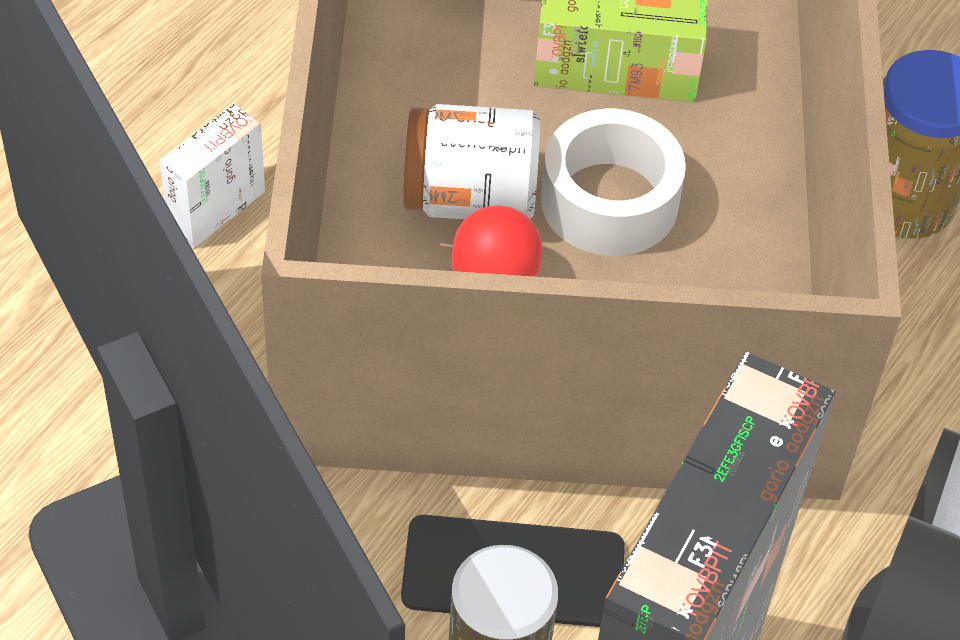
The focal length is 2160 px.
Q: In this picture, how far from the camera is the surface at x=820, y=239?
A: Roughly 1.60 meters
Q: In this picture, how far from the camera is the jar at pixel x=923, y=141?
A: Roughly 1.57 meters
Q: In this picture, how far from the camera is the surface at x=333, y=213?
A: Roughly 1.65 meters
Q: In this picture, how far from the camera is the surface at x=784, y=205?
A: Roughly 1.68 meters
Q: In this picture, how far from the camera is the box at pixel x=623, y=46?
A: Roughly 1.69 meters
